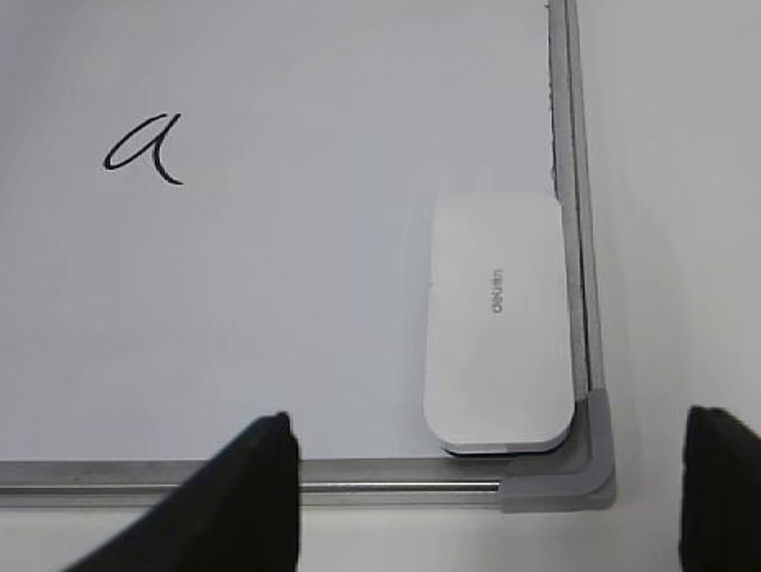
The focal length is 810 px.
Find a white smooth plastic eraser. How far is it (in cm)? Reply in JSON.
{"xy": [499, 391], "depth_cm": 32.7}
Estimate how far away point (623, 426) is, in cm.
35.2
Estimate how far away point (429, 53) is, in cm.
49.2
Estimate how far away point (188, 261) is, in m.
0.41
